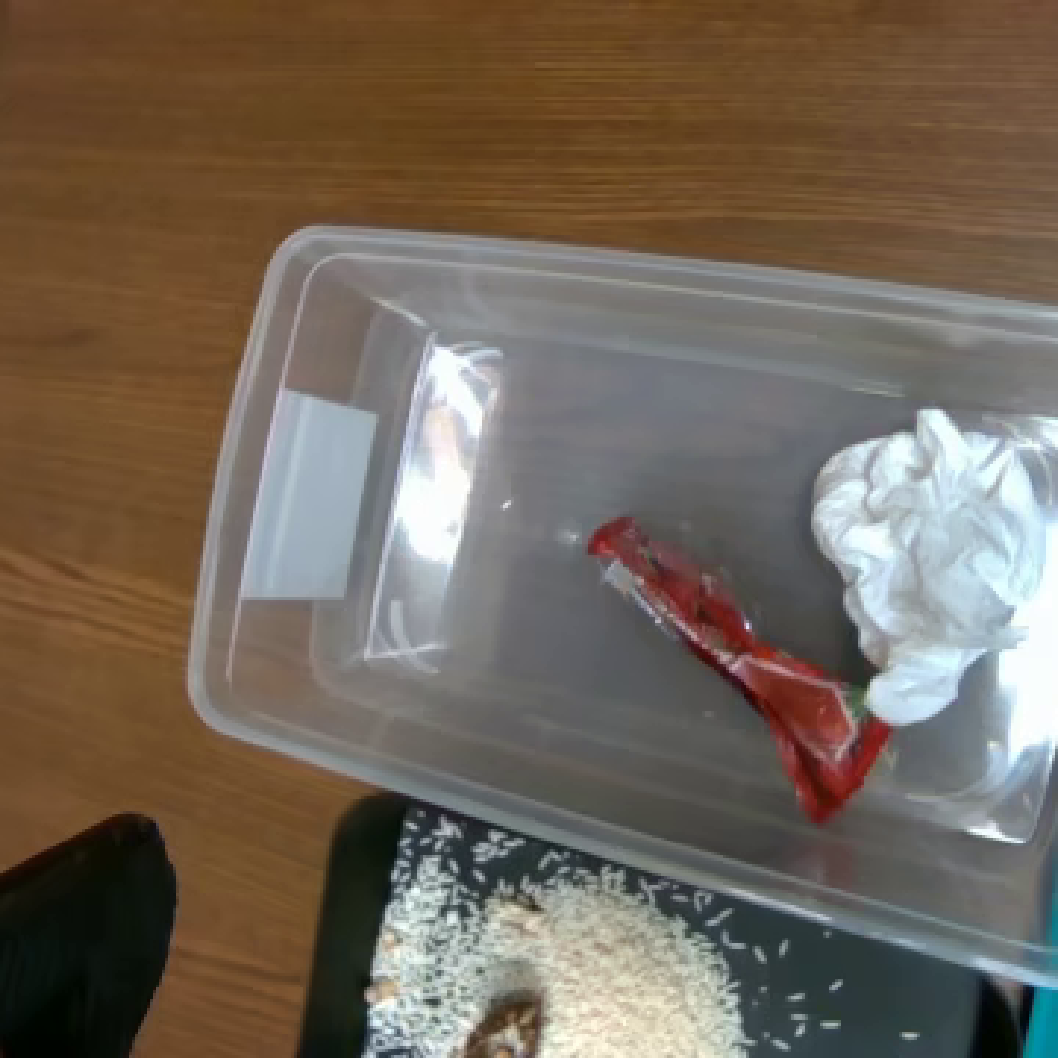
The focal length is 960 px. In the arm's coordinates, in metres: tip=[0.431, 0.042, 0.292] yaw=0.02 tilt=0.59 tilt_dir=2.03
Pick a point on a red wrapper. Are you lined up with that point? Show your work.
Red wrapper: pixel (827, 736)
Spot straight below the gripper: (827, 676)
Gap right in the image ≈ 0.000 m
Gap up in the image ≈ -0.023 m
Image right, in the arm's axes = (cos(yaw), sin(yaw)) = (cos(0.02), sin(0.02)) = (1.000, 0.020)
Image up, in the arm's axes = (-sin(yaw), cos(yaw)) = (-0.020, 1.000)
Move = gap right · image right + gap up · image up = 0.000 · (1.000, 0.020) + (-0.023) · (-0.020, 1.000) = (0.000, -0.023) m
New position = tip + move = (0.431, 0.042) + (0.000, -0.023) = (0.431, 0.019) m
Distance to move = √(0.000² + (-0.023)²) = 0.023 m
Lined up (within 0.02 m)? 0.023 ≥ 0.02, so no
